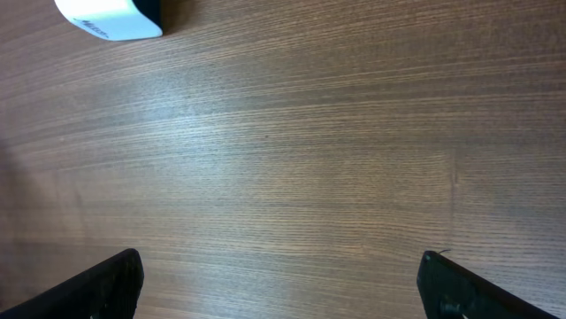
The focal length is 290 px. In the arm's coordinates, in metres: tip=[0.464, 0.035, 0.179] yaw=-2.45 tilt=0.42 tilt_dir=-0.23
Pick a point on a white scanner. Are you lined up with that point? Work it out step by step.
White scanner: at (118, 20)
Where the gripper would land: (333, 177)
Offset right in the picture ≈ -0.210 m
Offset up in the picture ≈ 0.152 m
Picture right, in the arm's axes = (cos(yaw), sin(yaw)) = (cos(-2.45), sin(-2.45)) = (-0.770, -0.638)
Picture up, in the arm's axes = (-sin(yaw), cos(yaw)) = (0.638, -0.770)
Move = offset right × picture right + offset up × picture up = -0.210 × (-0.770, -0.638) + 0.152 × (0.638, -0.770) = (0.259, 0.017) m
New position = tip + move = (0.464, 0.035) + (0.259, 0.017) = (0.723, 0.052) m
Length of the move = √(0.259² + 0.017²) = 0.260 m
Lined up (within 0.02 m)? 0.260 ≥ 0.02, so no
